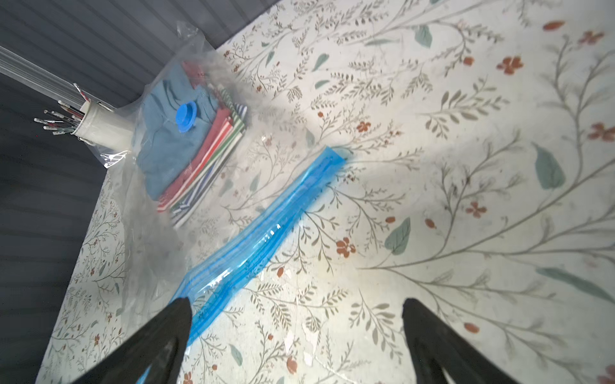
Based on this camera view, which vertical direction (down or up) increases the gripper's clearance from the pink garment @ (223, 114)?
down
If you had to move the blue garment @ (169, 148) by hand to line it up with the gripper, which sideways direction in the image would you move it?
right
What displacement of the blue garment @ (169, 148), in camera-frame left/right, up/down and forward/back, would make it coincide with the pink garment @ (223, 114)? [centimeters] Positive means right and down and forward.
(+10.0, -4.4, -3.1)
